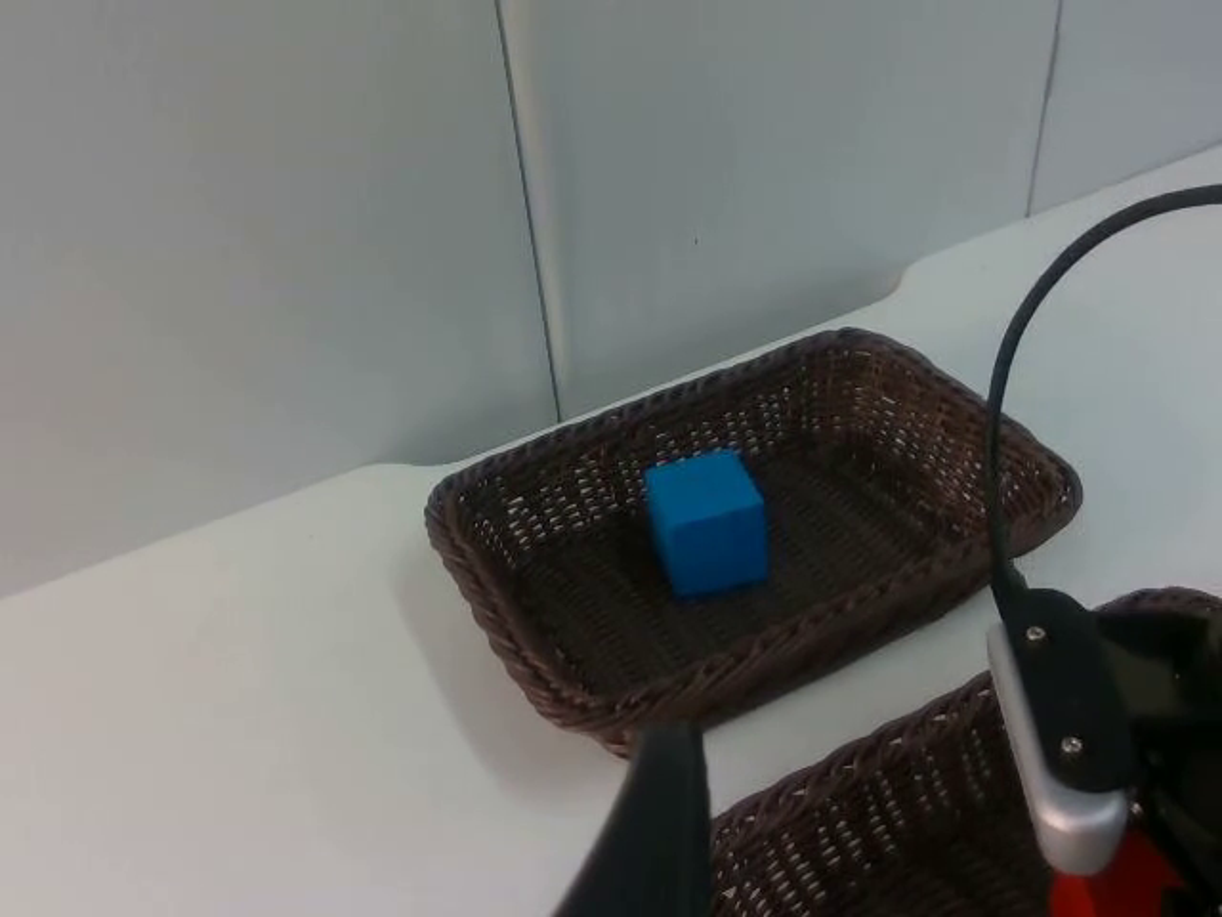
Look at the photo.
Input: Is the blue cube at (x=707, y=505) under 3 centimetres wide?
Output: No
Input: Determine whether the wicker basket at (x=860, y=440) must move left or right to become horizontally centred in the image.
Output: Left
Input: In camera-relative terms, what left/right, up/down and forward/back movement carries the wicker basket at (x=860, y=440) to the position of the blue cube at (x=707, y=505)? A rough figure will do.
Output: Left by 10 centimetres, then down by 4 centimetres, then back by 11 centimetres
